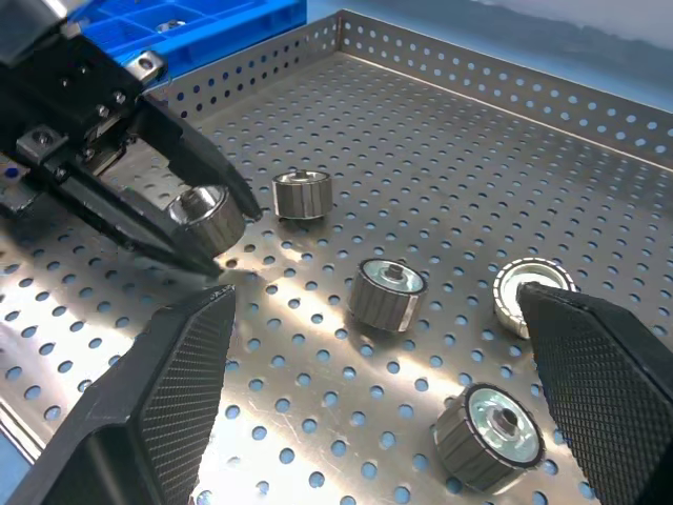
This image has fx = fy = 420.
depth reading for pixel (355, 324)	8.6in.
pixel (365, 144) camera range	13.1in.
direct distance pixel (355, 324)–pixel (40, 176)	6.4in.
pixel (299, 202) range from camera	9.7in.
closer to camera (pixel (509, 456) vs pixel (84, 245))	Pixel (509, 456).
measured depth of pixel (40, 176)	6.9in.
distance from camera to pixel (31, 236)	9.5in.
